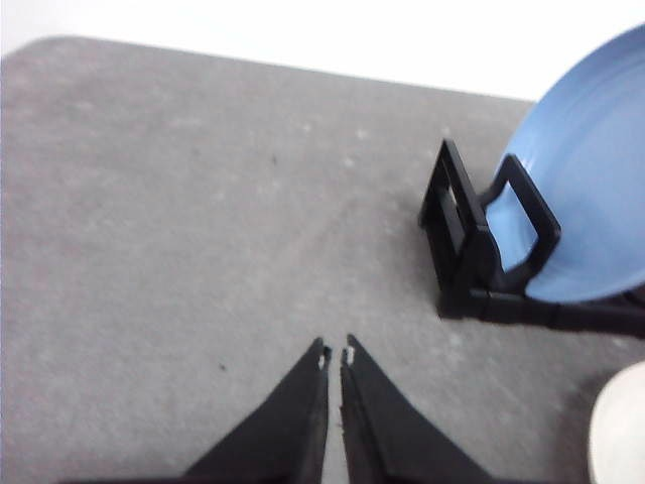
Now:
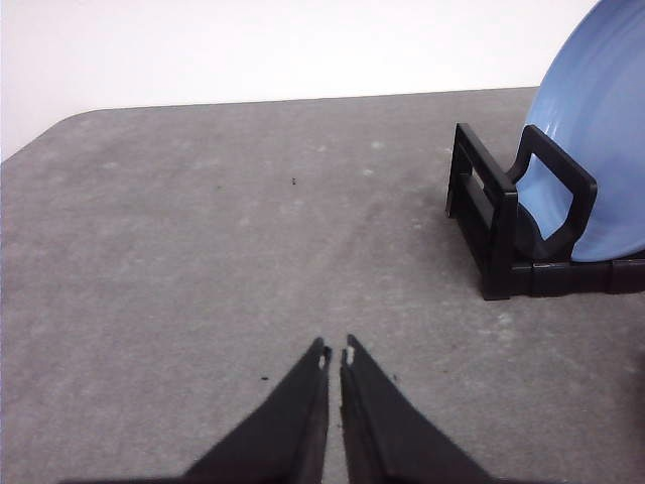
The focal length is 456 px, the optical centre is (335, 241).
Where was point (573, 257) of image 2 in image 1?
[527, 292]
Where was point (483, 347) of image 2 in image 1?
[431, 365]
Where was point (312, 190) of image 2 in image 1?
[292, 173]
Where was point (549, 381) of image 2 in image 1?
[484, 407]
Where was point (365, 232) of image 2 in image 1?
[338, 228]
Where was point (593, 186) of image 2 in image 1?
[557, 232]
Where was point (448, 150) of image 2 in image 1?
[430, 154]
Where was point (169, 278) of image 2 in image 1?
[137, 246]
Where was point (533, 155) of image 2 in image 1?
[508, 184]
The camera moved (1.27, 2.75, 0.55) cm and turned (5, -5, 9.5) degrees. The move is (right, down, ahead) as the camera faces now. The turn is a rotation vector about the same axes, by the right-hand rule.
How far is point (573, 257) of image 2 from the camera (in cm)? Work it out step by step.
Same point in image 1: (527, 292)
Lens distortion: small
Corrected for the turn = (527, 292) rotated by (-5, 5, -9.5) degrees = (588, 298)
Disparity in y = 298 - 257 = 41 px
Pixels from centre = 298 - 241 = 57 px
Depth = (focal length * move down - pixels from centre * move ahead) / disparity = (456 * 2.75 - 57 * 0.55) / 41 = (1254 - 31.35) / 41 = 1222.65 / 41 = 29.8 cm
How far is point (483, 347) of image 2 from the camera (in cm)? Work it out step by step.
Same point in image 1: (431, 365)
Lens distortion: small
Corrected for the turn = (431, 365) rotated by (-5, 5, -9.5) degrees = (500, 390)
Disparity in y = 390 - 347 = 43 px
Pixels from centre = 390 - 241 = 149 px
Depth = (focal length * move down - pixels from centre * move ahead) / disparity = (456 * 2.75 - 149 * 0.55) / 43 = (1254 - 81.95) / 43 = 1172.05 / 43 = 27.3 cm
